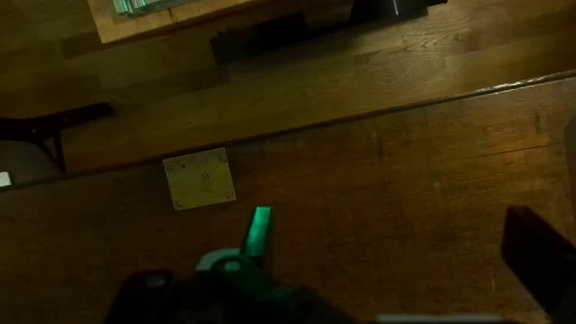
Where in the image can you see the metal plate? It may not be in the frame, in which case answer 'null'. (200, 179)
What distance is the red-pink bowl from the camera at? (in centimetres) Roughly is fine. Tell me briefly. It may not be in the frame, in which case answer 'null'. null
